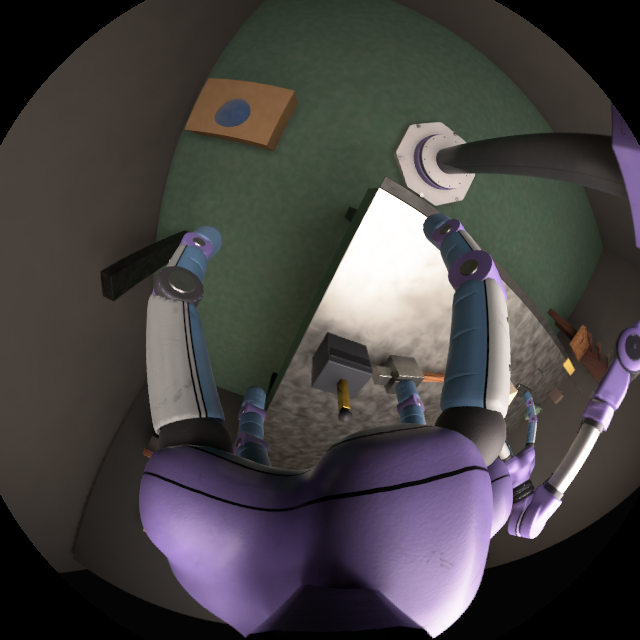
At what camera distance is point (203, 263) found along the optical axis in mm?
98

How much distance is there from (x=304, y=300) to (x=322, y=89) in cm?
134.1

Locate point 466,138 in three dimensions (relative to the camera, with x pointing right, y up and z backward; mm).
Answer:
(904, 1120, -802)

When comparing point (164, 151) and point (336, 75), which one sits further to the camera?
point (164, 151)

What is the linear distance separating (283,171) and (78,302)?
50.98 inches

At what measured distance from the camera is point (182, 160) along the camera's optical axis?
902 mm

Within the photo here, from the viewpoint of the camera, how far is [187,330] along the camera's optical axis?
64 mm

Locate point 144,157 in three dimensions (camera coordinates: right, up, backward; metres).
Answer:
(-0.921, 0.852, -0.656)

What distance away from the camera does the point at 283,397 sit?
0.781m

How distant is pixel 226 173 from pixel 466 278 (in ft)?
4.487

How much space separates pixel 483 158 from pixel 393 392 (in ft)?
3.002

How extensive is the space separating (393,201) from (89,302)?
1.416 m

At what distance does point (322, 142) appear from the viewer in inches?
35.88

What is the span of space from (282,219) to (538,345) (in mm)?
1513

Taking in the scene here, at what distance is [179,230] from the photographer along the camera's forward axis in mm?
1150

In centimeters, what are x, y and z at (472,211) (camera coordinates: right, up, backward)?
(99.3, 70.6, -106.6)

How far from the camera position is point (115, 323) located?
3.236 ft

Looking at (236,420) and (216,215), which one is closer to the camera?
(216,215)

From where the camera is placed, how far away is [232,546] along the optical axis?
25 millimetres

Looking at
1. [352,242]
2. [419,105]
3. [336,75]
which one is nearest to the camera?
[352,242]

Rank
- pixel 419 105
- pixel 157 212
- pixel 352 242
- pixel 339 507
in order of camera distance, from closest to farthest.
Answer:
pixel 339 507 < pixel 352 242 < pixel 419 105 < pixel 157 212

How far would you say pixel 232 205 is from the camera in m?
1.095

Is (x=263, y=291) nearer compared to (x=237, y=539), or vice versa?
(x=237, y=539)
